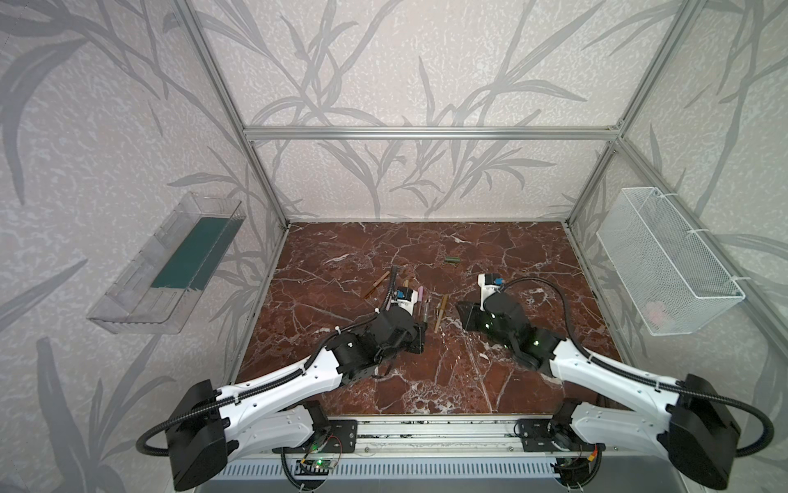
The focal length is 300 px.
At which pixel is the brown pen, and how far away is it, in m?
(385, 275), 1.071 m
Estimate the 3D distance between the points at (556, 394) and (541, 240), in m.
0.566
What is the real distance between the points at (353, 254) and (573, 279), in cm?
79.5
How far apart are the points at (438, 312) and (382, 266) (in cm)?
26.8
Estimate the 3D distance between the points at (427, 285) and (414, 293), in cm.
33.6
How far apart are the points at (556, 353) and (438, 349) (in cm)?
40.4
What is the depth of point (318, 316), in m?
0.975
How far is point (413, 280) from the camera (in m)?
1.059
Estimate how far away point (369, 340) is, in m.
0.587
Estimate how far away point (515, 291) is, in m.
1.031
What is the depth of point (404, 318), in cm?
59.2
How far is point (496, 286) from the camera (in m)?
0.721
